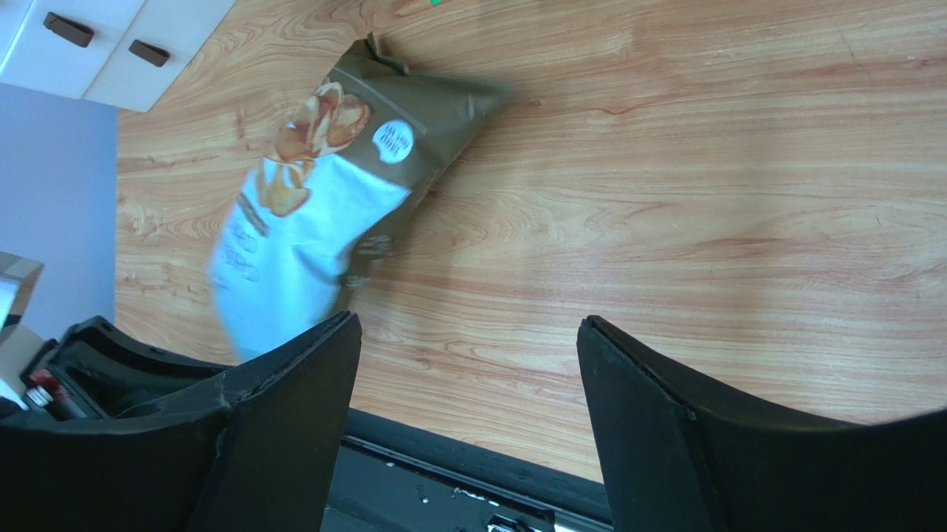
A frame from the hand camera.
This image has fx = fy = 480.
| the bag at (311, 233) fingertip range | 21.5 centimetres. |
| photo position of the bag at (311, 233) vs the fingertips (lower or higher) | Higher. |
